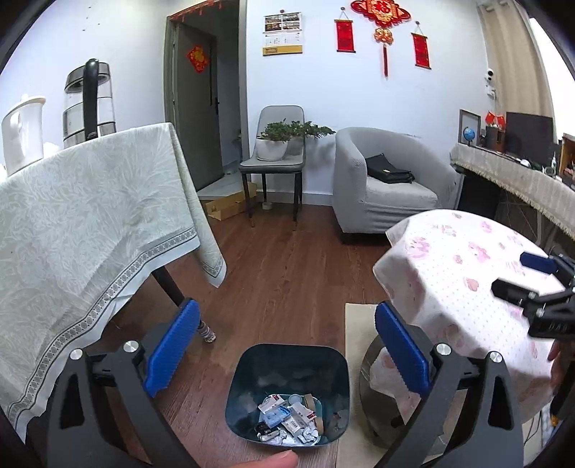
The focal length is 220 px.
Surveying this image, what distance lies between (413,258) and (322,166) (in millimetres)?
1523

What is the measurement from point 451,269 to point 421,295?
7.5 cm

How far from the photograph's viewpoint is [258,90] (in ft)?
4.79

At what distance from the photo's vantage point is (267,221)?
1.58 m

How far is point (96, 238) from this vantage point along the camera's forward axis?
0.25 meters

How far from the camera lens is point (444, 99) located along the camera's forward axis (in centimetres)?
114.8

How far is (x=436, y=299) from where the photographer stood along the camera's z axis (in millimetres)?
213

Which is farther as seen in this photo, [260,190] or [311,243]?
[260,190]

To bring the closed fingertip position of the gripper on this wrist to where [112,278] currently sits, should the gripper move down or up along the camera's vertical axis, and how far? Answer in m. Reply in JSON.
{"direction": "down", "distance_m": 0.032}

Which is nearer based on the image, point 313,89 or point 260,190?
point 313,89

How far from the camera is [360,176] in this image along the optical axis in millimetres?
1011

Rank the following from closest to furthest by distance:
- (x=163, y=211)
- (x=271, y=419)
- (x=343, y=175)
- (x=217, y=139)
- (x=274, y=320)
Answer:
(x=163, y=211) < (x=271, y=419) < (x=274, y=320) < (x=343, y=175) < (x=217, y=139)

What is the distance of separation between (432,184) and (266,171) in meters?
1.03

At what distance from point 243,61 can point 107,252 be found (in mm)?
1806

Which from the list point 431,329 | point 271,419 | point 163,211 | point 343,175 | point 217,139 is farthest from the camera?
point 217,139

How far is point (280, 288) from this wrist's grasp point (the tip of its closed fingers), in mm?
875

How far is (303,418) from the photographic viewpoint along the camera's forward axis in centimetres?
46.0

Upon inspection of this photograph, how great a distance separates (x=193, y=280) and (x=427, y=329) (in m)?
1.04

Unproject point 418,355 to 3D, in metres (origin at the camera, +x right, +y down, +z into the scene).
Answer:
(0.051, 0.045, 0.065)

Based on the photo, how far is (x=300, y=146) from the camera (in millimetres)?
1491

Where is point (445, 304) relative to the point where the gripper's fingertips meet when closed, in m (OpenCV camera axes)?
(0.188, 0.043, 0.071)

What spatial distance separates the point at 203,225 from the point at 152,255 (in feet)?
0.49

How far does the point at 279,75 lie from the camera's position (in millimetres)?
1370

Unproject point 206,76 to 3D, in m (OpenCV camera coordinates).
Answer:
(-0.940, -1.908, 1.959)

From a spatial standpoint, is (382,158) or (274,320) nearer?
(274,320)

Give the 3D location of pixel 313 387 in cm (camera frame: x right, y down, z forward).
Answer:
(7.8, 42.0, 51.9)

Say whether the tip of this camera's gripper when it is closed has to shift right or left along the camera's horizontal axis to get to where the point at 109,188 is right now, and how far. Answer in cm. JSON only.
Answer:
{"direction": "left", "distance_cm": 28.6}
